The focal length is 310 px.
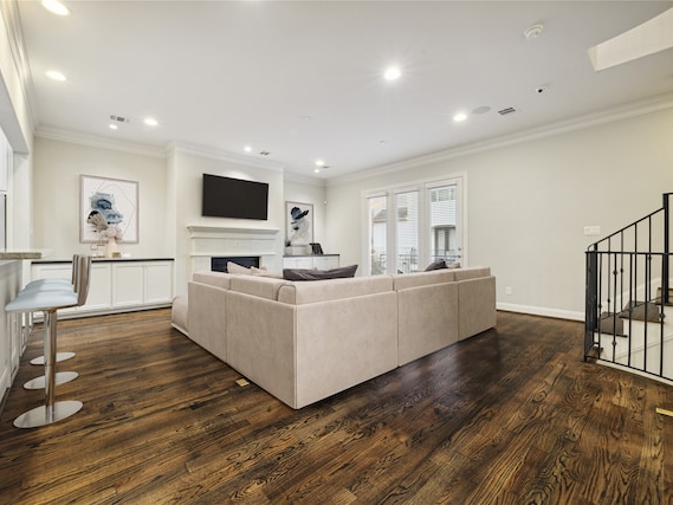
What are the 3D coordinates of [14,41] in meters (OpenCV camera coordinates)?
(-2.59, -1.70, 2.44)

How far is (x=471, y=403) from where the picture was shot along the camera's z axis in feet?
6.93

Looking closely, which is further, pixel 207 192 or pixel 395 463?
pixel 207 192

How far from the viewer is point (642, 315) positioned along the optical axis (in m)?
3.19

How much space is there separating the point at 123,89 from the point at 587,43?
4.63 m

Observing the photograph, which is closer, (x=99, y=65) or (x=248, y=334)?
(x=248, y=334)

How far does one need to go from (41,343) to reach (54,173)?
2715 millimetres

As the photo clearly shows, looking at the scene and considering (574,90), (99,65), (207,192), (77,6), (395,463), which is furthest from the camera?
(207,192)

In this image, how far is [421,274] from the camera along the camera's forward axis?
3.00 m

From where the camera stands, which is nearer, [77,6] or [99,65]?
[77,6]

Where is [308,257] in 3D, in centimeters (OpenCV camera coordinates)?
(-67, 11, 725)

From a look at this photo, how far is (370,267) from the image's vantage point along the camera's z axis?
7.28m

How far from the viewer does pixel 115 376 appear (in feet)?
8.07

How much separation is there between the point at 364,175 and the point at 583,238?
430cm

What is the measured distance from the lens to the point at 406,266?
6.55 meters

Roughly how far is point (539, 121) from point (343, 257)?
15.4 feet

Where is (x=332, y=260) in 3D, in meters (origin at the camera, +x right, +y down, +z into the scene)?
(-0.10, 0.20, 7.78)

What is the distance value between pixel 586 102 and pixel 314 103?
11.0 feet

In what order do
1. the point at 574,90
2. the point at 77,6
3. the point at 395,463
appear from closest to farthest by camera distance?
1. the point at 395,463
2. the point at 77,6
3. the point at 574,90

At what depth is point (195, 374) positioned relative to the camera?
2.52m

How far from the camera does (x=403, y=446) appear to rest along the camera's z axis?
5.43ft

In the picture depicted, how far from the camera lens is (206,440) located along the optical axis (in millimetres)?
1672

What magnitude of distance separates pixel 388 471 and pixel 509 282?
443 centimetres
